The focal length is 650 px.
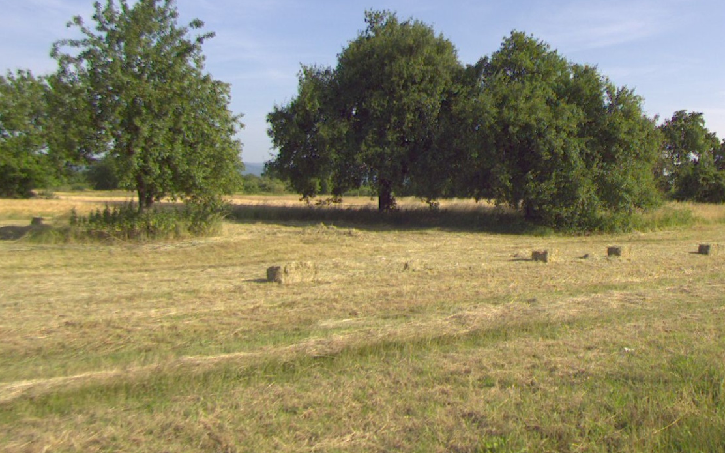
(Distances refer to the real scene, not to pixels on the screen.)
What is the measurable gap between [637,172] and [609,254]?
46.7 feet

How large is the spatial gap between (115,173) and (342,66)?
23150 mm

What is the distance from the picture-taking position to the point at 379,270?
572 inches

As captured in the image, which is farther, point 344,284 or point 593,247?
point 593,247

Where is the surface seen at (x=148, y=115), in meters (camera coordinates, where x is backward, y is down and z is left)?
(-20.74, -3.30, 6.48)

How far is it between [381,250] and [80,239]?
27.4 ft

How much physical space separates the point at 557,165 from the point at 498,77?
535 centimetres

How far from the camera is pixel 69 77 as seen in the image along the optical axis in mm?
17907

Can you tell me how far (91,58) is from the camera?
17.5m

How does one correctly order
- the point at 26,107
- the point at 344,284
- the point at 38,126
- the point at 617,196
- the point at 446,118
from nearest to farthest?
the point at 344,284
the point at 26,107
the point at 38,126
the point at 617,196
the point at 446,118

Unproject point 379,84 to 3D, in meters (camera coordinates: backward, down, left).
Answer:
(-35.65, -7.55, -0.97)

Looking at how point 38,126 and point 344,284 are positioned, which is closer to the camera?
point 344,284

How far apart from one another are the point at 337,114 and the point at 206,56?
19.3m

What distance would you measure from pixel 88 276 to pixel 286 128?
2397 cm

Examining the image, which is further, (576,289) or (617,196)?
(617,196)

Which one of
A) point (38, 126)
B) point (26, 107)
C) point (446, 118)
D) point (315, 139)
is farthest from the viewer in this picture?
point (315, 139)

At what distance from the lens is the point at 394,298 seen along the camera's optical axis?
1098 cm

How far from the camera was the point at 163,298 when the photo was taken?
431 inches

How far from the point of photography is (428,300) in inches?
432

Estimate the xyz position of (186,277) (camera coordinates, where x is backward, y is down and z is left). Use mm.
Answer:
(-13213, 960, 3364)

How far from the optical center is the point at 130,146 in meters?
17.9

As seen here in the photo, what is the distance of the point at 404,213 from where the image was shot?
3882 centimetres

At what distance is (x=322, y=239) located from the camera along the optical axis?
22.7 metres
